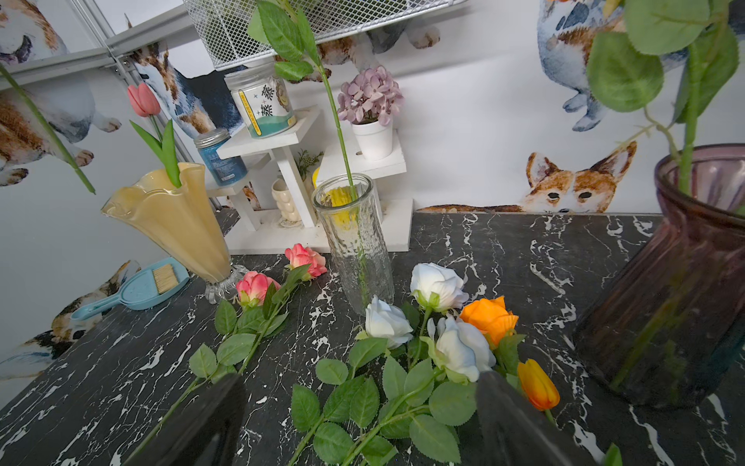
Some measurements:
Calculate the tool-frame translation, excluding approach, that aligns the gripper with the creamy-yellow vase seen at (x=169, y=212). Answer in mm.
290 mm left, 57 mm down

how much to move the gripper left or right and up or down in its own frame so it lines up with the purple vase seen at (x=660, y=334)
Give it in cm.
24.9 cm right, 7.7 cm down

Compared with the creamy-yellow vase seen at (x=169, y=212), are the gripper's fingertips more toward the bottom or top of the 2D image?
bottom

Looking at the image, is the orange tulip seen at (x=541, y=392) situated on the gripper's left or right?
right

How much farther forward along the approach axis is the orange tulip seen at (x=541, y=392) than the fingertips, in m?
about 0.107 m

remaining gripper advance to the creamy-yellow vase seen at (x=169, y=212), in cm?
about 29.8 cm

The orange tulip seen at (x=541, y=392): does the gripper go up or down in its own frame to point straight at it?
down

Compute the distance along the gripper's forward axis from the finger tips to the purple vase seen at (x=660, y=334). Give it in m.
about 0.100 m

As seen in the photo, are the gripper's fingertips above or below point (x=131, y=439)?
above

